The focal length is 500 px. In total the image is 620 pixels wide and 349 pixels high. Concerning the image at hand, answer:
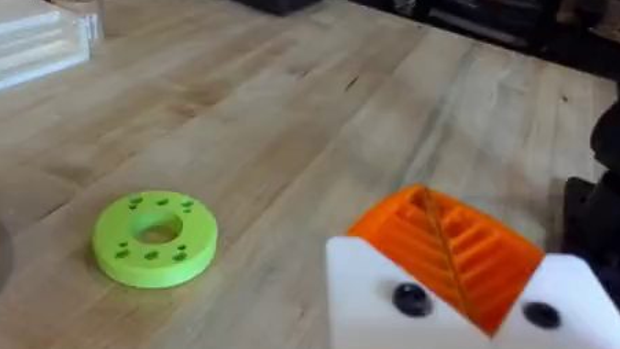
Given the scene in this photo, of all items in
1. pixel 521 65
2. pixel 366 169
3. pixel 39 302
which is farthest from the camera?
pixel 521 65

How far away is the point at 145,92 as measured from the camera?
56.0 centimetres

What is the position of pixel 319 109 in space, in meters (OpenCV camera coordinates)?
(0.011, -0.078, 0.598)

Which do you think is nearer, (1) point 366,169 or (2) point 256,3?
(1) point 366,169

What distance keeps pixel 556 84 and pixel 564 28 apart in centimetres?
117.8

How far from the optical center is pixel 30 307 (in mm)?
317

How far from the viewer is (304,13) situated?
2.859 feet

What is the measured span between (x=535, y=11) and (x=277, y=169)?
1.474m

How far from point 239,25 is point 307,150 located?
1.128 ft

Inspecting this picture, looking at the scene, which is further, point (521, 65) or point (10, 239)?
point (521, 65)

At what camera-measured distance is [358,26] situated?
858 mm

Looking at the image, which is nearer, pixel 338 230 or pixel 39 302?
pixel 39 302

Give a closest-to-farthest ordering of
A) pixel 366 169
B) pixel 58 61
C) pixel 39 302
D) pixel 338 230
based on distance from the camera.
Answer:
pixel 39 302 → pixel 338 230 → pixel 366 169 → pixel 58 61

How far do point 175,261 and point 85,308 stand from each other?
6.3 centimetres

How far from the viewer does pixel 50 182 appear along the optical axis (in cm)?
41.6

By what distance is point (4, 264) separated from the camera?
0.340 metres

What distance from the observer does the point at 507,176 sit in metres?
0.543

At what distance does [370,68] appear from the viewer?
72.3 centimetres

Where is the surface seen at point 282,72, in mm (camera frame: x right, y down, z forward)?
(-36, -135, 662)

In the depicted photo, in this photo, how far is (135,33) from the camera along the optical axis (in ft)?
2.254

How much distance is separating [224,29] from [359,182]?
385 mm

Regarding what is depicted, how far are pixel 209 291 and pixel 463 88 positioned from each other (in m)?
0.511

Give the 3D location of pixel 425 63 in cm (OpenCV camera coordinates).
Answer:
(17.7, -17.0, 77.3)
